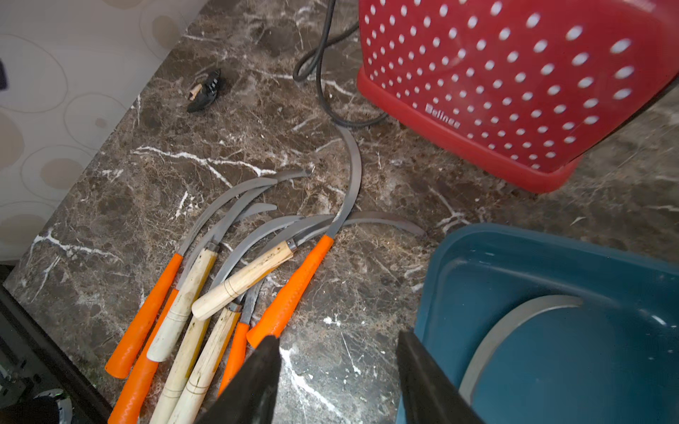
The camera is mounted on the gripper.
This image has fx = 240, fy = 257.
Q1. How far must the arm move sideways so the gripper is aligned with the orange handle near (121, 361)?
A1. 10.4 in left

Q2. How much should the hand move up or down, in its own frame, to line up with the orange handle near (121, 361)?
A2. 7.6 in down

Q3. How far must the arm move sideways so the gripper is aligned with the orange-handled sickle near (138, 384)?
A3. 9.4 in left

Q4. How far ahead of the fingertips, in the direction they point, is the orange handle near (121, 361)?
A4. ~4.6 in

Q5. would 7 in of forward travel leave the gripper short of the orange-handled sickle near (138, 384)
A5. no

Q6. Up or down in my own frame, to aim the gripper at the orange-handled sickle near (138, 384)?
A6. down

